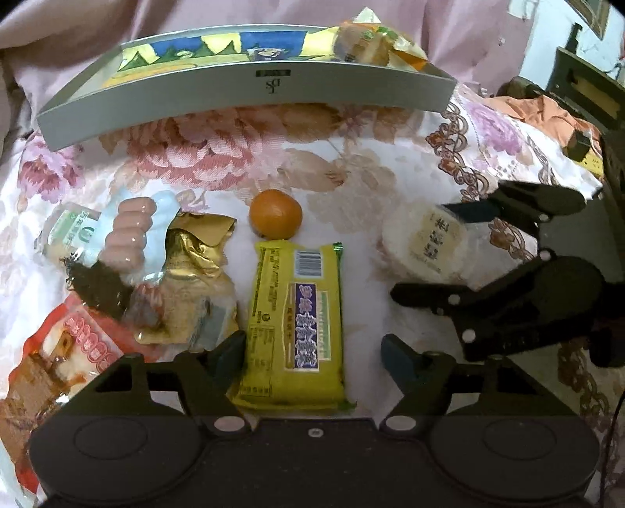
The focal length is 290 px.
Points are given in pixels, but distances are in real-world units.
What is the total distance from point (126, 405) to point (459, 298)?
0.502ft

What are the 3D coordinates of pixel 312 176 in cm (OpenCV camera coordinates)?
(-0.3, -7.6, 23.3)

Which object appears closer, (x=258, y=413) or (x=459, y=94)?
(x=258, y=413)

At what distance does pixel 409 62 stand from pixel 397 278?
0.176m

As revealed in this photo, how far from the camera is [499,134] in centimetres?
26.5

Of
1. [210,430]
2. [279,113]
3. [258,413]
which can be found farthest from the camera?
[279,113]

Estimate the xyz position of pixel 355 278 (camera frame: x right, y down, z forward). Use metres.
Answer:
(0.025, 0.006, 0.185)

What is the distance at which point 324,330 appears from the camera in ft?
0.487

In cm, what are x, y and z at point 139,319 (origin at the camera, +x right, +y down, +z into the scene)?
(-9.4, 2.7, 13.5)

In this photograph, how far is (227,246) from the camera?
18.6 centimetres

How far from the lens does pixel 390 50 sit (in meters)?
0.176

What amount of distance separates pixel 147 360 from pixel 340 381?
0.101 meters

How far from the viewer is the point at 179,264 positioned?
6.39 inches

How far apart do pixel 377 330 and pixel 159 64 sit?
0.367 metres

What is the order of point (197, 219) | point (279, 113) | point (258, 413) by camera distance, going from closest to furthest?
point (258, 413), point (197, 219), point (279, 113)

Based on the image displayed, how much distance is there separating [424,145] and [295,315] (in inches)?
9.25

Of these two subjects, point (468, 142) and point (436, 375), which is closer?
point (436, 375)

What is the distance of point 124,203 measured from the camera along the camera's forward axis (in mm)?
173

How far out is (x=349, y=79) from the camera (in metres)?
0.175

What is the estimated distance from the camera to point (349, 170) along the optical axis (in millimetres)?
244

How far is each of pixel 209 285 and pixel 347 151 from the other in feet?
0.583

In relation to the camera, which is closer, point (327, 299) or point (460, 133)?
point (327, 299)

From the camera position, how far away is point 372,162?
0.834 feet
